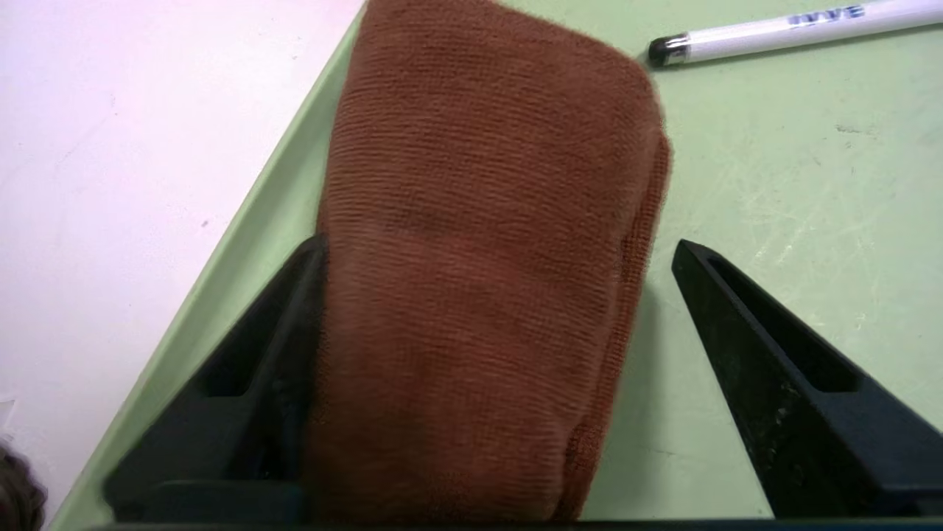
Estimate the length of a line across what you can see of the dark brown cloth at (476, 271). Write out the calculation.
Actual size: about 7.4 cm
Edge pixels: (330, 247), (638, 299)
Size in the image = sqrt((638 - 330)^2 + (299 - 247)^2) = 312 px
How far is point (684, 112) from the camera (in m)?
0.15
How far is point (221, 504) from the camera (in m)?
0.06
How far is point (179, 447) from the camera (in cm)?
6.6
